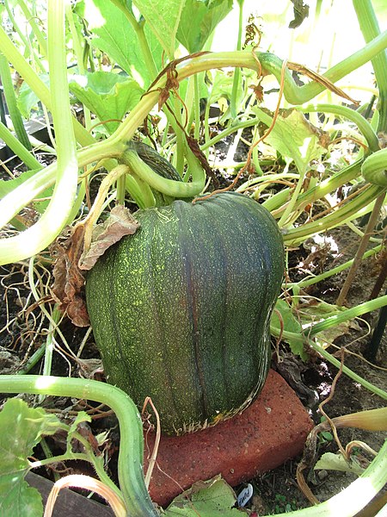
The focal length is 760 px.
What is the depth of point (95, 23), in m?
0.91
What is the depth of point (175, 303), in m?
0.77
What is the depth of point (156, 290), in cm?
77.0
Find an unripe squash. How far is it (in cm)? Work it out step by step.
Position in the image: (189, 308)
Endpoints: (163, 431), (217, 195)
Apparent size = √((217 - 163)² + (431 - 195)²) = 242 px
True size ≈ 25.1 cm
Distance from the camera = focal length · true size / apparent size = 760 · 25.1 / 242 = 78.8 cm
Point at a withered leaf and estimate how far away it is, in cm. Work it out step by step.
Position in the image: (70, 276)
Endpoints: (67, 229), (74, 324)
Apparent size = √((74 - 67)² + (324 - 229)²) = 95 px
True size ≈ 10.3 cm
Distance from the camera = focal length · true size / apparent size = 760 · 10.3 / 95 = 82.4 cm
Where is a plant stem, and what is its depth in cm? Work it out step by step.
Position in the image: (332, 270)
Endpoints: (286, 286), (381, 248)
Apparent size = √((381 - 286)² + (286 - 248)²) = 102 px
True size ≈ 14.2 cm
Distance from the camera = focal length · true size / apparent size = 760 · 14.2 / 102 = 105.8 cm
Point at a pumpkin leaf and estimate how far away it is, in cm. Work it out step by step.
Position in the image: (205, 501)
Endpoints: (168, 507), (235, 495)
Apparent size = √((235 - 168)² + (507 - 495)²) = 68 px
True size ≈ 7.1 cm
Distance from the camera = focal length · true size / apparent size = 760 · 7.1 / 68 = 79.4 cm
